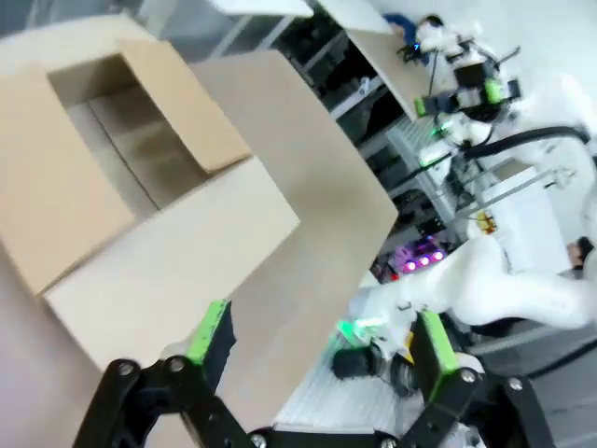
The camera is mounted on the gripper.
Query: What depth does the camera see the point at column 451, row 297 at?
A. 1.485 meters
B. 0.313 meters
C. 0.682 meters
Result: C.
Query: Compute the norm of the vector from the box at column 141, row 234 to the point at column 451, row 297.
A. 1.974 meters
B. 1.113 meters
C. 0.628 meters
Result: C.
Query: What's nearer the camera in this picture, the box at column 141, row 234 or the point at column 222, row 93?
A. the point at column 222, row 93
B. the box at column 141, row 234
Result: B.
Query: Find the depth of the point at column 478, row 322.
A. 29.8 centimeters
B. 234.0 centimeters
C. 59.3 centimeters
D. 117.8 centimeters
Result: C.
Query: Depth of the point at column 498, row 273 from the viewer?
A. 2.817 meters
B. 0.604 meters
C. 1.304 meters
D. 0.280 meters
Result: B.
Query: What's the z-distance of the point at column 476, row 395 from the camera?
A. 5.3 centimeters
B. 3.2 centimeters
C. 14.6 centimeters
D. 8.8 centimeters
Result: D.
